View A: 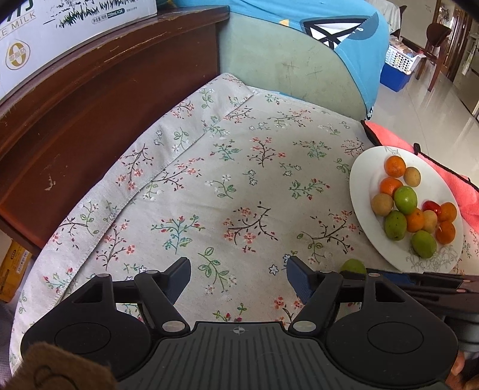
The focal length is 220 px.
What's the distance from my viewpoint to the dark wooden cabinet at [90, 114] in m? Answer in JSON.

{"value_m": 0.183}

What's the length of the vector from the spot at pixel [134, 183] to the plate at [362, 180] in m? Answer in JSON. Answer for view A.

{"value_m": 0.281}

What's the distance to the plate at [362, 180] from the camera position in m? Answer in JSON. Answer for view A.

{"value_m": 0.252}

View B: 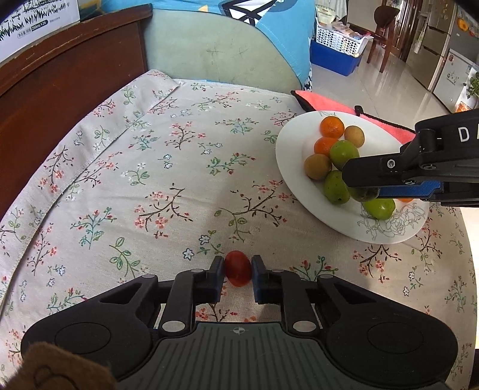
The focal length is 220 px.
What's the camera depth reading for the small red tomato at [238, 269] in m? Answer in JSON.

{"value_m": 0.144}

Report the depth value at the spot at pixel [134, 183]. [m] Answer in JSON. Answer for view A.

{"value_m": 0.247}

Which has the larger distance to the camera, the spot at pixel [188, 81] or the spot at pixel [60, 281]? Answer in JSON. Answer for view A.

{"value": "spot at pixel [188, 81]"}

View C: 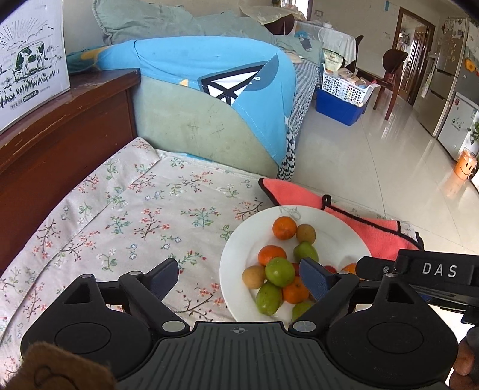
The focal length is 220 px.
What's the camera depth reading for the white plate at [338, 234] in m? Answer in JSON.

{"value_m": 0.294}

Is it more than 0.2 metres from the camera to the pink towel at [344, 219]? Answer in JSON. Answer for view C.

{"value": true}

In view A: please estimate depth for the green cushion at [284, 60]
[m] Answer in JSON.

{"value_m": 0.341}

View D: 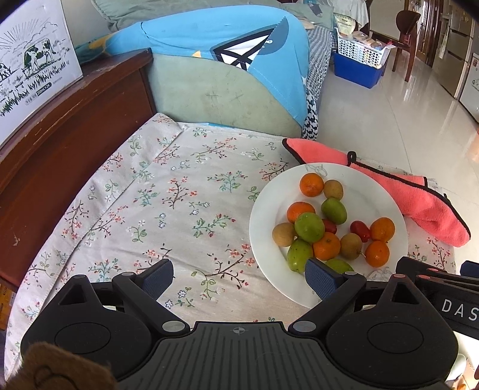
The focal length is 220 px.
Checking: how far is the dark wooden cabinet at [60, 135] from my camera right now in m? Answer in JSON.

{"value_m": 0.233}

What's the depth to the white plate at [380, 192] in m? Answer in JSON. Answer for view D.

{"value_m": 0.265}

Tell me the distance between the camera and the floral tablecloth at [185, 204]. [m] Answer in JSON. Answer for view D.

{"value_m": 0.303}

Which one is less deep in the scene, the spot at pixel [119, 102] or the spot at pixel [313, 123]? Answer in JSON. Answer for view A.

{"value": "spot at pixel [119, 102]"}

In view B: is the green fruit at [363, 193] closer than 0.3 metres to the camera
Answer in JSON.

{"value": true}

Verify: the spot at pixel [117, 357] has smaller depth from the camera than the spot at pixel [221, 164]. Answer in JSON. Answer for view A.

{"value": true}

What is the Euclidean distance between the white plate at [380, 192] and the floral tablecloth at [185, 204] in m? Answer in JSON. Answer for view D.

{"value_m": 0.271}

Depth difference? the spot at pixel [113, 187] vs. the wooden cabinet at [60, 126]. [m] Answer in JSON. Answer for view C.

{"value_m": 0.107}

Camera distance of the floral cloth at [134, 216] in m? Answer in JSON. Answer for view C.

{"value_m": 0.311}

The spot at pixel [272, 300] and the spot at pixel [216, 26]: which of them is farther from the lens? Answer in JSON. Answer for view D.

{"value": "spot at pixel [216, 26]"}

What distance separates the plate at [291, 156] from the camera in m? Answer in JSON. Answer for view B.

{"value_m": 0.232}

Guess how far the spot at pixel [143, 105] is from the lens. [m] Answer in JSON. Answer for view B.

{"value_m": 0.309}

